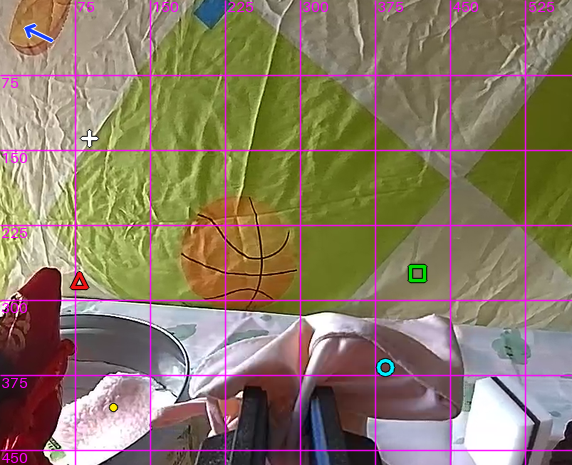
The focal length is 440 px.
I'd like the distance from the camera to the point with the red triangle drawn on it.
60.6 centimetres
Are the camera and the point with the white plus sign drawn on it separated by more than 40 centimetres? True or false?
true
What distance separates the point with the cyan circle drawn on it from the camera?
11.3 centimetres
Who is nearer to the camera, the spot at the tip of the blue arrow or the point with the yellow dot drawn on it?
the point with the yellow dot drawn on it
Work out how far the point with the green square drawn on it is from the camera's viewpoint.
48.0 centimetres
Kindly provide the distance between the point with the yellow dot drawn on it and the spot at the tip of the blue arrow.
61.0 centimetres
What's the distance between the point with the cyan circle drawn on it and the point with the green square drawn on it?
38.7 centimetres
